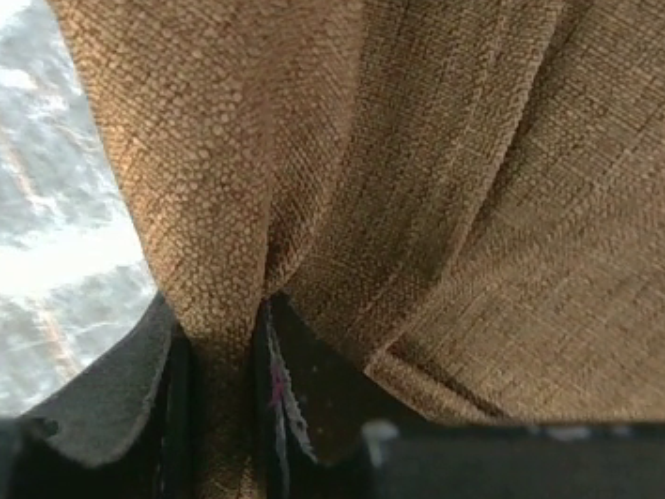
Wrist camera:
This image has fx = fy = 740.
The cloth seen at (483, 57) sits 12.4 cm from the camera.
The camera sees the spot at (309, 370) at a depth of 9.6 cm.
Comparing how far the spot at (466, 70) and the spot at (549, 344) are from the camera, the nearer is the spot at (466, 70).
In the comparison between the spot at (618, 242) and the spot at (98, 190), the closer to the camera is the spot at (618, 242).
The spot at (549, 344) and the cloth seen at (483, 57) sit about 5.7 cm from each other.
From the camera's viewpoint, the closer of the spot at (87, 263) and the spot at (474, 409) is the spot at (474, 409).
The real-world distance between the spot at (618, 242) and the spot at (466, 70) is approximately 4.0 cm.
